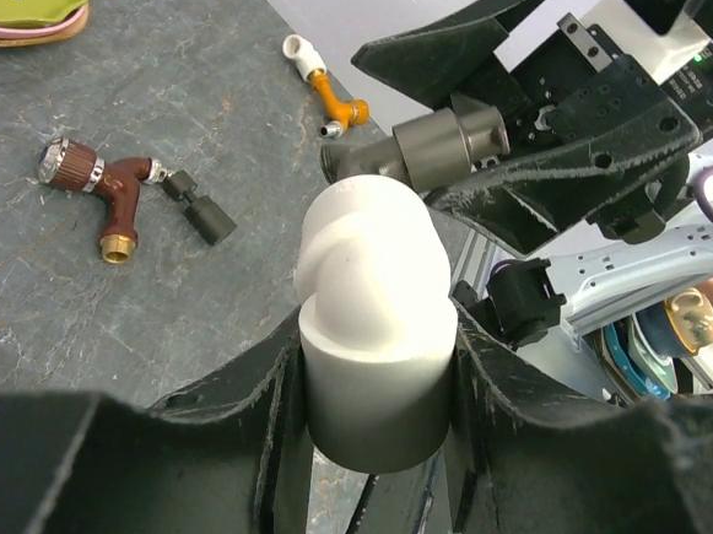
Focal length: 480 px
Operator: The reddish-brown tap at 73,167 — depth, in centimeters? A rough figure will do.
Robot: The reddish-brown tap at 73,167 sits about 35 cm away.
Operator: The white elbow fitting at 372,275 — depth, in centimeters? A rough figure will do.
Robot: The white elbow fitting at 372,275 sits about 10 cm away.
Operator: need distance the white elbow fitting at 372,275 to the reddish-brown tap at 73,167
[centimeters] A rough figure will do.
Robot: Roughly 35 cm.
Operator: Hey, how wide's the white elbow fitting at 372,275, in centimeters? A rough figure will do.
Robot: About 3 cm.
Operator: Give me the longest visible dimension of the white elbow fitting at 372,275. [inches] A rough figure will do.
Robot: around 3 in
